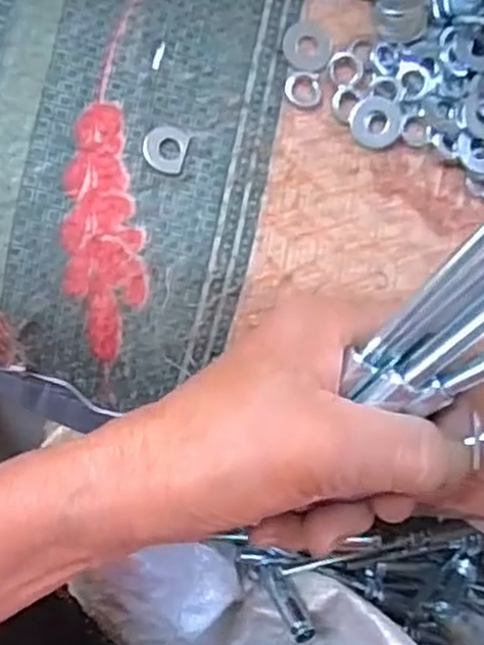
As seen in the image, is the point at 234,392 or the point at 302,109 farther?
the point at 302,109

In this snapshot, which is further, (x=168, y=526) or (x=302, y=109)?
(x=302, y=109)

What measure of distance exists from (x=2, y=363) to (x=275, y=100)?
0.149 metres

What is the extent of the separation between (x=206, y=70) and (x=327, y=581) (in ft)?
0.886

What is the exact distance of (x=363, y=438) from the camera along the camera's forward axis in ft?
0.705

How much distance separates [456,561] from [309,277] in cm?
28.8

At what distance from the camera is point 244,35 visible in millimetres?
272

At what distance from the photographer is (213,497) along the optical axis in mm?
213

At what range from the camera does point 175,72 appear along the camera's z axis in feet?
0.874

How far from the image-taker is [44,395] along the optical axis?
12.00 inches

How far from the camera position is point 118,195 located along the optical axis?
257 millimetres

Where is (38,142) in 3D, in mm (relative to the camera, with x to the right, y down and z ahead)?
(-72, -63, 253)

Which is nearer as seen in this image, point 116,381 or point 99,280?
point 99,280

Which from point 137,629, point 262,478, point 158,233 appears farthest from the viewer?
point 137,629

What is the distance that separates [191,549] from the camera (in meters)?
0.371

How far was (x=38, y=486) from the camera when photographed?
8.53 inches

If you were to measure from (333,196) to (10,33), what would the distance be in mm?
129

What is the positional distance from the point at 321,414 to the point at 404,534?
0.812ft

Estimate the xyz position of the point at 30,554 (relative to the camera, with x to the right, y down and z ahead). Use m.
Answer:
(-0.066, 0.073, 0.223)

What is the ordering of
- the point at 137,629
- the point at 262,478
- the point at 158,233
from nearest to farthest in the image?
the point at 262,478 < the point at 158,233 < the point at 137,629

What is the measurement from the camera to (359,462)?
215 millimetres

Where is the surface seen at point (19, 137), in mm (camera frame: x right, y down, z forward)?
(-78, -65, 251)

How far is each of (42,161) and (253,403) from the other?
0.114 metres
